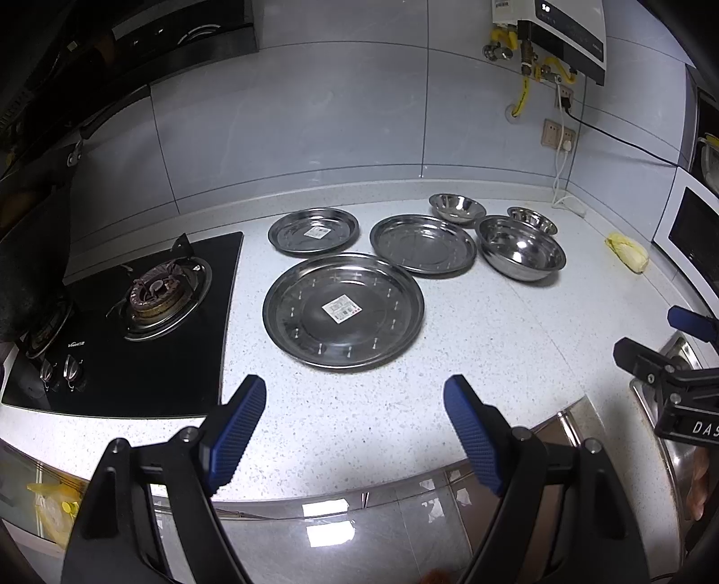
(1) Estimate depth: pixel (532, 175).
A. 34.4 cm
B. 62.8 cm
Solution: B
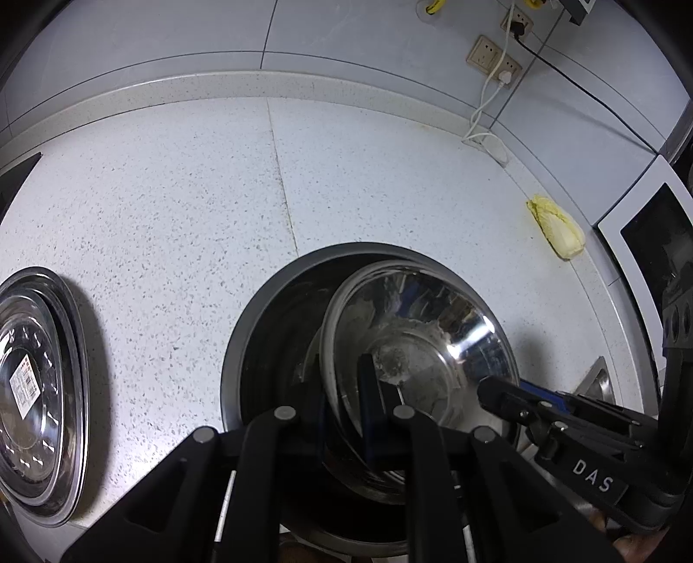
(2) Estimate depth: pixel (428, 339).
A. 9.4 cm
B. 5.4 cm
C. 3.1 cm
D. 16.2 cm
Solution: D
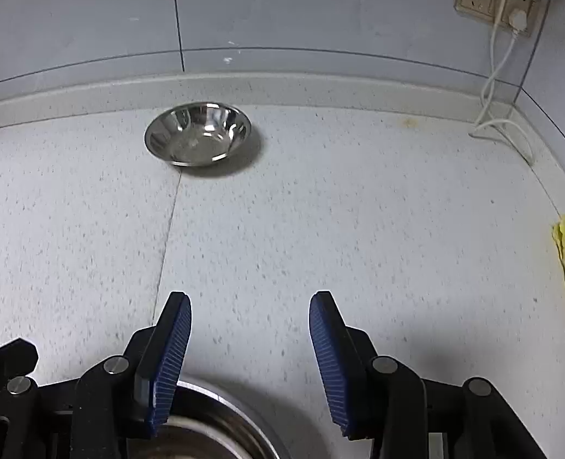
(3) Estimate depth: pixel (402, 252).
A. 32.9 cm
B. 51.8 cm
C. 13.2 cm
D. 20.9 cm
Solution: A
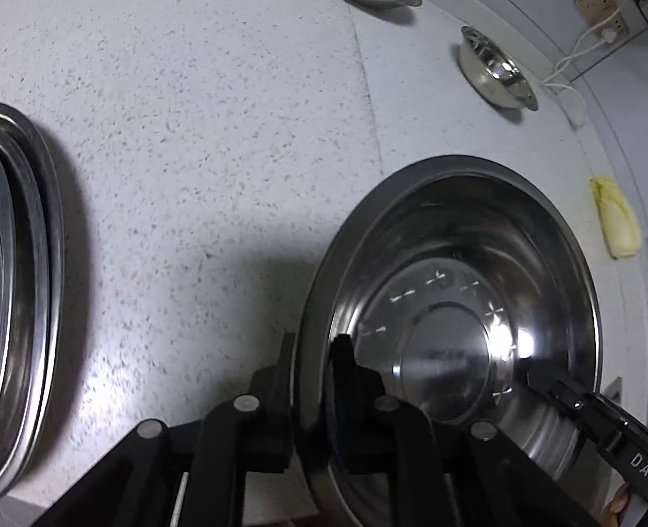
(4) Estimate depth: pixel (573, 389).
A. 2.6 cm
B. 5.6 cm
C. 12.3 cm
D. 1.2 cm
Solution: C
